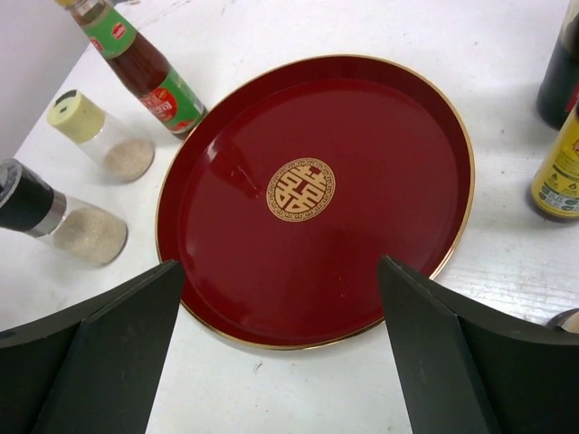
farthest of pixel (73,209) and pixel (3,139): pixel (3,139)
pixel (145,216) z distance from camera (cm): 40.9
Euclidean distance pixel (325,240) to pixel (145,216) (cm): 22.1
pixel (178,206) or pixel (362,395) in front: pixel (362,395)
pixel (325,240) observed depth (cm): 31.2
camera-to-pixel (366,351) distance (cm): 26.6
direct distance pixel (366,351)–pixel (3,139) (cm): 70.2
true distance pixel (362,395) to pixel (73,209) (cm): 31.2
